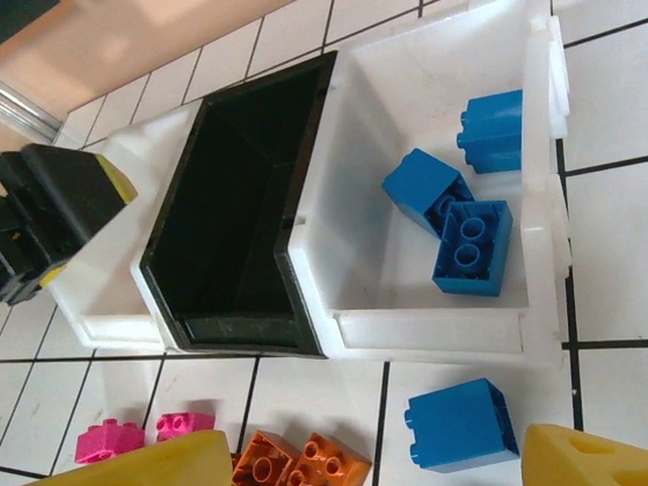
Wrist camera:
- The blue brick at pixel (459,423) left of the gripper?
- no
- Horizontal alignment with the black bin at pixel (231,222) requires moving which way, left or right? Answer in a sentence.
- Relative to the end effector, the black bin at pixel (231,222) falls on the left.
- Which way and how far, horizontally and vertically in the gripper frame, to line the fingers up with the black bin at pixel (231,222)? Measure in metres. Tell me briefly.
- Shift 0.102 m left and 0.039 m down.
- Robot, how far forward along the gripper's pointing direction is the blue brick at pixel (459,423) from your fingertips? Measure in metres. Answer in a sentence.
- The approach-axis offset between the TCP and the blue brick at pixel (459,423) is 0.083 m.
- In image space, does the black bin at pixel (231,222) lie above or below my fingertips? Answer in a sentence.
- The black bin at pixel (231,222) appears above the fingertips in the photo.
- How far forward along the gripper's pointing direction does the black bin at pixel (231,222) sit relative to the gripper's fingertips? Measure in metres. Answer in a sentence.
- The forward offset of the black bin at pixel (231,222) from the gripper's fingertips along the tool axis is 0.257 m.
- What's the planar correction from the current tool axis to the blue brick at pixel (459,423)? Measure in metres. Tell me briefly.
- Move 0.040 m right and 0.072 m down.
